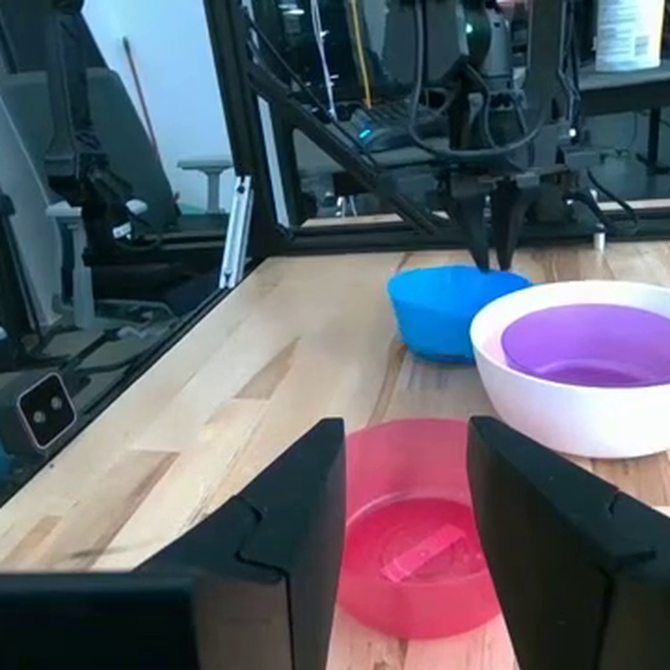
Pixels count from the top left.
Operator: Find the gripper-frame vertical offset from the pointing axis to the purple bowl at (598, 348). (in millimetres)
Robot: Down 107 mm.
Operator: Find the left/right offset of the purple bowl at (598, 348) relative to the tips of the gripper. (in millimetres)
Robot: Right 168 mm.
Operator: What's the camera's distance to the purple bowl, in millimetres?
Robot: Approximately 443 mm.
